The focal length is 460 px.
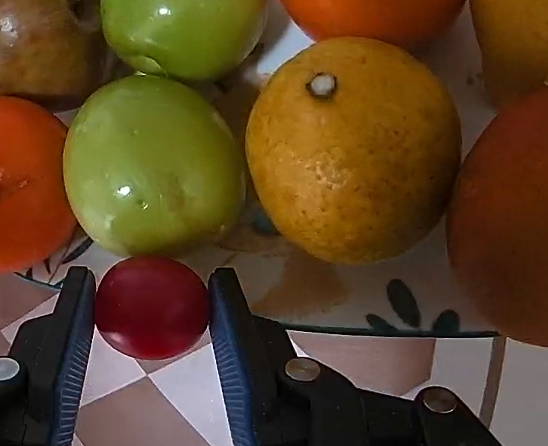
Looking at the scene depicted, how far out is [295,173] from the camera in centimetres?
10.2

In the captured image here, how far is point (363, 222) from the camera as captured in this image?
0.102 metres

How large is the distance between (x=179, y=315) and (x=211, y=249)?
0.045 m

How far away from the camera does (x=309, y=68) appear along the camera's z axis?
0.320 ft

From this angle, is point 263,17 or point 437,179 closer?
point 437,179

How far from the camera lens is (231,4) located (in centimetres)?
12.5

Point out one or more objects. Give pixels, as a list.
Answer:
- glass plate [414, 324]

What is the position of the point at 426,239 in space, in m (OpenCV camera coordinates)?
(0.047, 0.006, 0.136)

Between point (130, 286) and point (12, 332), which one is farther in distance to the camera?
point (12, 332)

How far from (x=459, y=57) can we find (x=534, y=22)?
57mm

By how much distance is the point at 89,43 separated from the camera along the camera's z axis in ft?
0.475

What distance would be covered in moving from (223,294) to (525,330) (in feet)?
0.226

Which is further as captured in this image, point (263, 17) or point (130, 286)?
point (263, 17)

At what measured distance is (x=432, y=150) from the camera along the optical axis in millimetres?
98

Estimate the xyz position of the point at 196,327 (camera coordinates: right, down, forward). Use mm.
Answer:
(-18, 26, 113)

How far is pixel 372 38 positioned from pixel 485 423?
12.5 cm

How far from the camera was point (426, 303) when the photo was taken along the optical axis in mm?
124

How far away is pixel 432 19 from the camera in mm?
114
